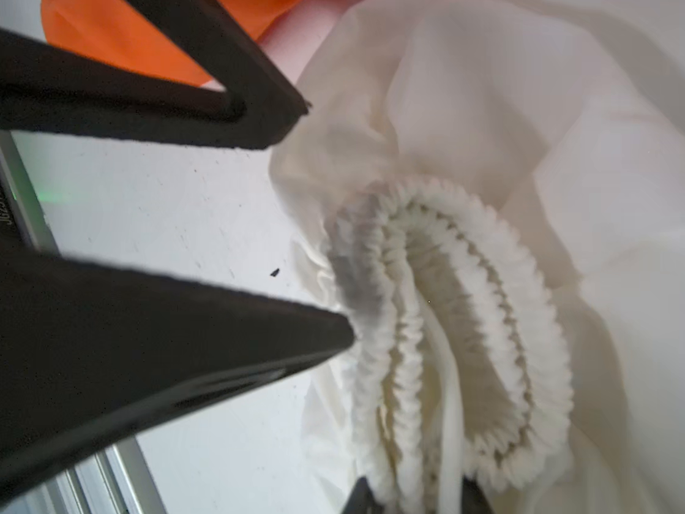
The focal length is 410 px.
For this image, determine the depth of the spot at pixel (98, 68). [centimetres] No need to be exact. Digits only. 9
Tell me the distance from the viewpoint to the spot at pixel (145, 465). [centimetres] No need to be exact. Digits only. 22
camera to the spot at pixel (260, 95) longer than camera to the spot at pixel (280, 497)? No.
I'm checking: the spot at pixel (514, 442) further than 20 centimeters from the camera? No.
